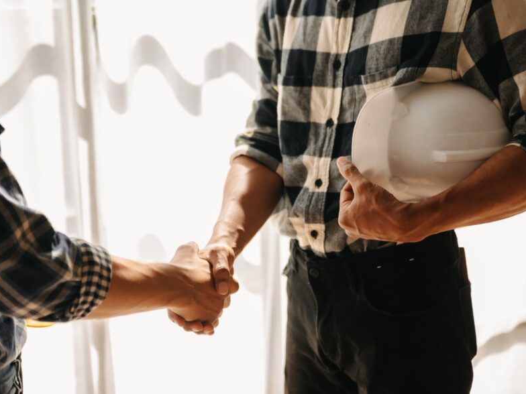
### Work out how far the safety helmet is from the camera's viewpoint. (Unit: m)
~1.66 m

### Of the sleeve cuff seen at column 90, row 279 and the waistband, name the bigger one.
The waistband

### Now find how far the safety helmet seen at column 425, row 137 is from the waistband seen at column 389, row 251. (Unit: m)
~0.25 m

### Judging by the image, how wide do you think the safety helmet is (m)?
~0.20 m

### Given the sleeve cuff seen at column 90, row 279 and the waistband, return the one closer to the camera.
The sleeve cuff

